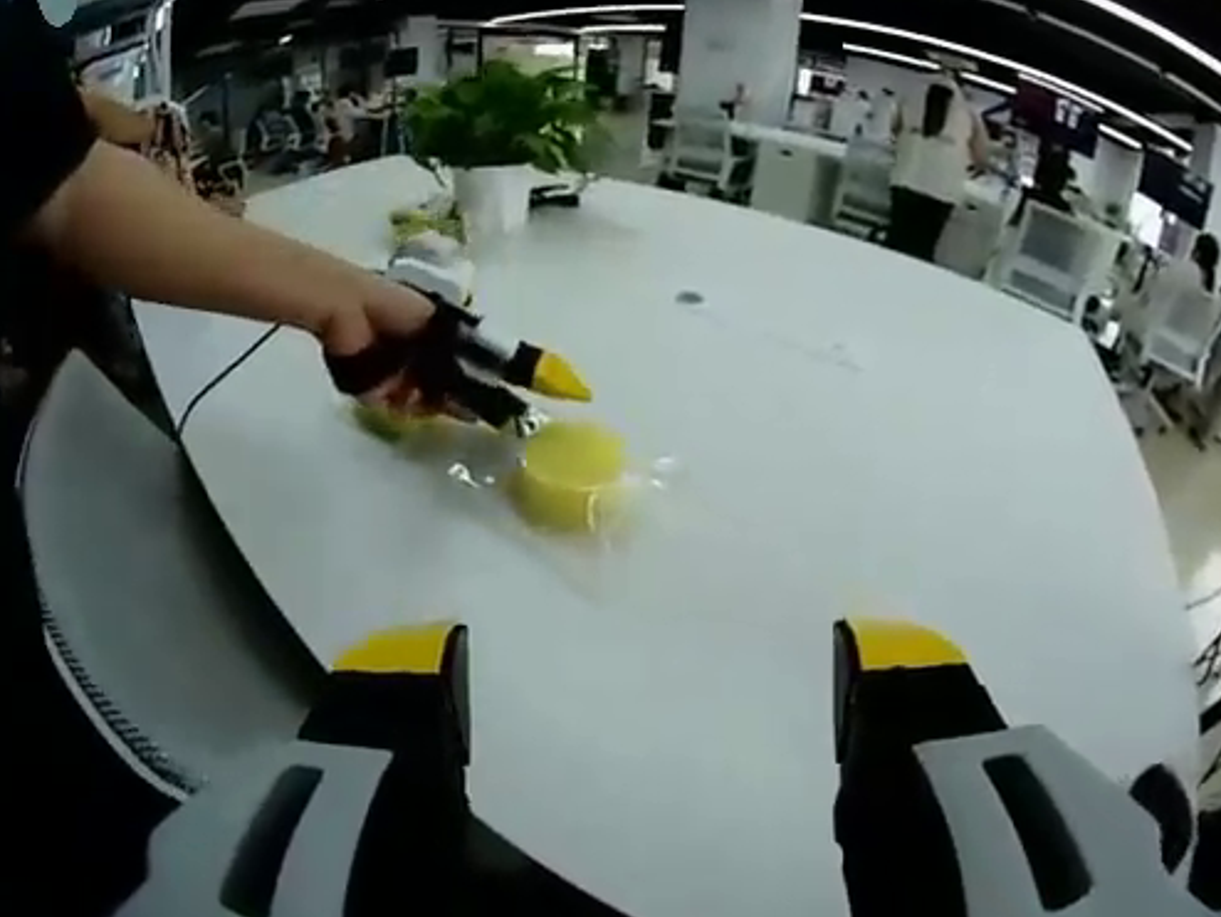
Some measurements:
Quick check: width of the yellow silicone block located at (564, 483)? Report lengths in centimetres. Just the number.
8.0

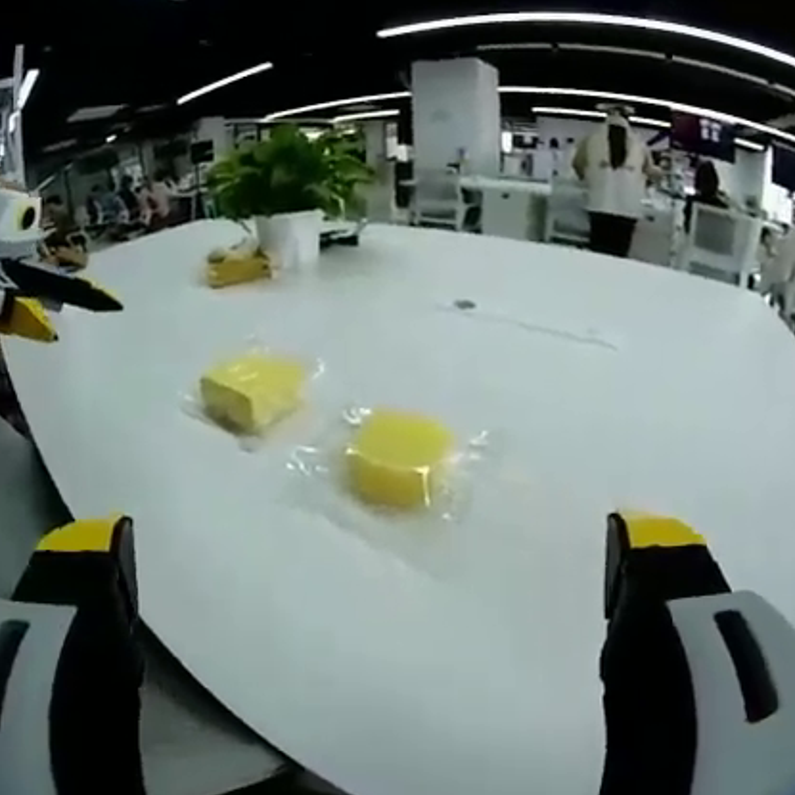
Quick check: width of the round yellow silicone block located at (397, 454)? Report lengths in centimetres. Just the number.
7.2

